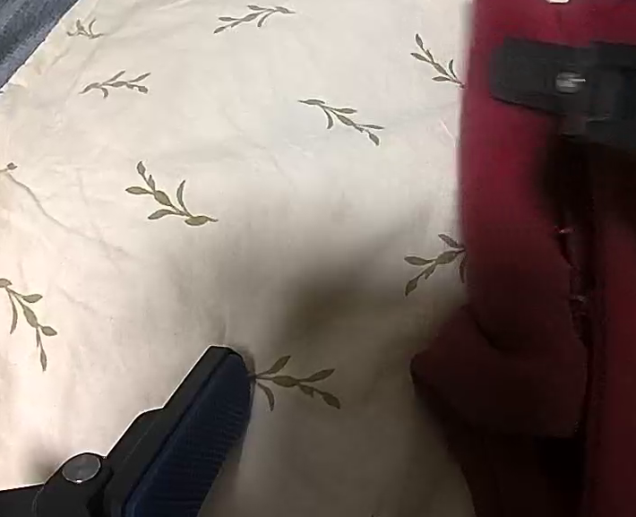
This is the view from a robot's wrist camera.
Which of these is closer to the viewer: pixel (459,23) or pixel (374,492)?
pixel (374,492)
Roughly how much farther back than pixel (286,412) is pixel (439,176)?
3.4 centimetres
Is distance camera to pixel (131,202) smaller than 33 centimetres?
yes
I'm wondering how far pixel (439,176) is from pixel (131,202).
10.1 centimetres
